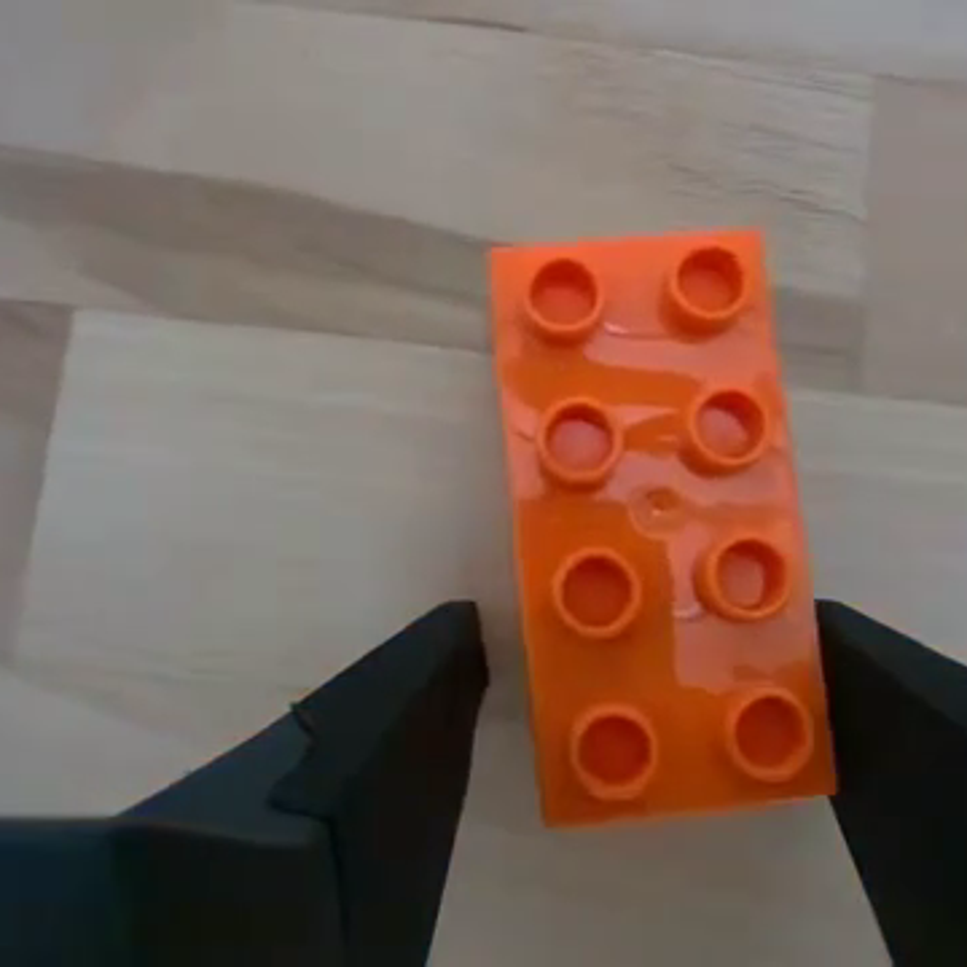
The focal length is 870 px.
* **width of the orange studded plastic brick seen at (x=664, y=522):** 3.1 centimeters
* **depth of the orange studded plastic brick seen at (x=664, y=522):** 9.4 centimeters
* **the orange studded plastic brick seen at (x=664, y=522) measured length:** 6.2 centimeters
